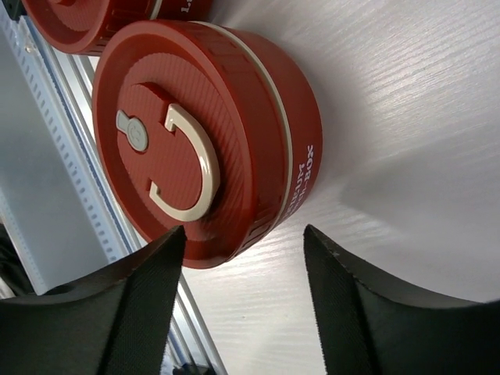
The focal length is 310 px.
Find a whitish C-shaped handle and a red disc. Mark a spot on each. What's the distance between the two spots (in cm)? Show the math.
Whitish C-shaped handle: at (180, 119), depth ≈ 12.8 cm
Red disc: at (212, 73), depth ≈ 11.0 cm
Difference in the image plane ≈ 2.0 cm
Depth difference = 12.8 - 11.0 = 1.8 cm
Distance = sqrt(difference in the image plane^2 + depth difference^2) = sqrt(2.0^2 + 1.8^2) = 2.7 cm
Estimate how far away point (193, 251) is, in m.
0.151
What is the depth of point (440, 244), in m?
0.137
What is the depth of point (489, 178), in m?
0.118
